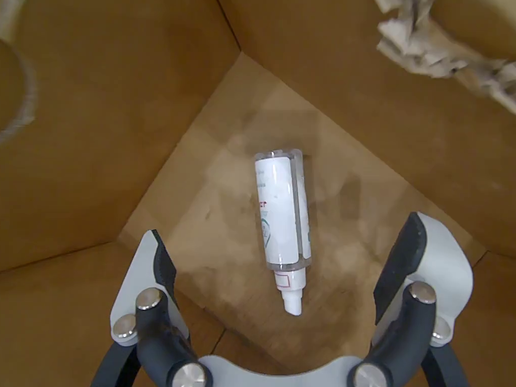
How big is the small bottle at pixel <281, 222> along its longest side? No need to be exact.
close to 14 cm
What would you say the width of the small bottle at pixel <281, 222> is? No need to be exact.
Close to 4 cm.
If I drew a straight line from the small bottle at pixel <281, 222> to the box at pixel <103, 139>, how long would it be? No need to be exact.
Around 13 cm, point to point.
